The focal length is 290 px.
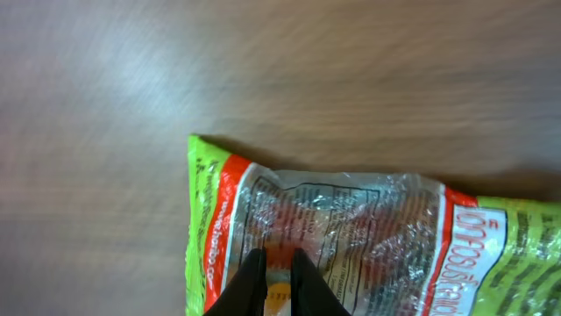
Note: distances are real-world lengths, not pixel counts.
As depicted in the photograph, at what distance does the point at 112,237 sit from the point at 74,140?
49 millimetres

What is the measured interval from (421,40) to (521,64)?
0.03 metres

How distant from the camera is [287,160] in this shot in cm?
11.1

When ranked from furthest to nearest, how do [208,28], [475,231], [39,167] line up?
[39,167], [208,28], [475,231]

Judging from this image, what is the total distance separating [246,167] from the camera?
0.10 m

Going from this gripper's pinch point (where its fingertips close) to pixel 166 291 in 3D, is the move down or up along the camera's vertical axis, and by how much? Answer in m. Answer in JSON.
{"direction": "down", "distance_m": 0.029}

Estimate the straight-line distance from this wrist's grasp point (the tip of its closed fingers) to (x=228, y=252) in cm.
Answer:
2.0

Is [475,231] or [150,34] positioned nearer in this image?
[475,231]

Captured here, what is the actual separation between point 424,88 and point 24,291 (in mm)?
220

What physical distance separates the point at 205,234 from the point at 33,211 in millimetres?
103

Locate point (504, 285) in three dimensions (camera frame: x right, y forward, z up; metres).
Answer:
(0.074, 0.092, -0.042)

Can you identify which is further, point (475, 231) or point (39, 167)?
point (39, 167)

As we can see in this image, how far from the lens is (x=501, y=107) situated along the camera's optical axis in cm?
9.2

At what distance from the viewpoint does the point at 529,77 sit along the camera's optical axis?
89mm

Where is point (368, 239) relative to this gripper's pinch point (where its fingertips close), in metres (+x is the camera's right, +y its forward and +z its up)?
(0.032, 0.003, 0.006)

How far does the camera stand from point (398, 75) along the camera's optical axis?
0.10 meters

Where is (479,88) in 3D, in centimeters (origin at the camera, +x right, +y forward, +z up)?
(6.7, 9.3, 2.3)

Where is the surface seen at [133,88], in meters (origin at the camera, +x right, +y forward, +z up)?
(-0.061, 0.119, 0.029)

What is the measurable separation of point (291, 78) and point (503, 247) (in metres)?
0.09

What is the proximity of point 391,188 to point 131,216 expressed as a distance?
113mm

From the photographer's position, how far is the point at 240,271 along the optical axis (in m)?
0.07

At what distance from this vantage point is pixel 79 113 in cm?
12.7

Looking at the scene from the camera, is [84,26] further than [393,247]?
Yes

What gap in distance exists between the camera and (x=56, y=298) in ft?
0.49

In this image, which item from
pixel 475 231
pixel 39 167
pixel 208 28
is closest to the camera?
pixel 475 231

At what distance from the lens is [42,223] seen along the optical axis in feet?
0.47

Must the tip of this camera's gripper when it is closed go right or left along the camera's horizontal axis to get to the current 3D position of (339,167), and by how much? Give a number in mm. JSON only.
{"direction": "right", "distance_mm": 23}
